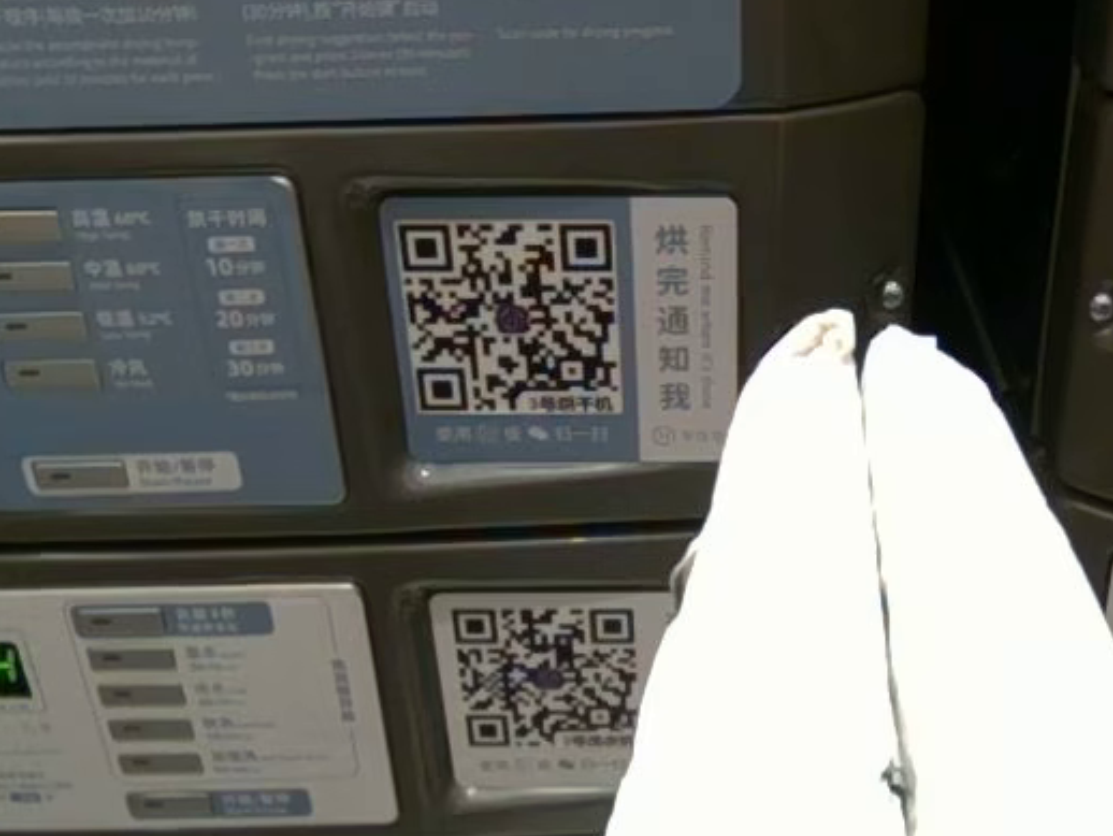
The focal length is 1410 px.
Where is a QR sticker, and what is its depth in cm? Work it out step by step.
Position in the image: (514, 282)
Endpoints: (405, 316), (619, 316)
Size in pixels = 619 − 405 = 214 px
Actual size ≈ 6.3 cm
Depth = focal length × actual size ÷ size in pixels = 1410 × 6.3 ÷ 214 = 41.5 cm
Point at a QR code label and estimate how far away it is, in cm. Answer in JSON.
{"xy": [542, 658], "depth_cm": 47.9}
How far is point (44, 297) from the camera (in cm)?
39.8
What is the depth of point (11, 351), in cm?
40.6
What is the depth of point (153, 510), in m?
0.44
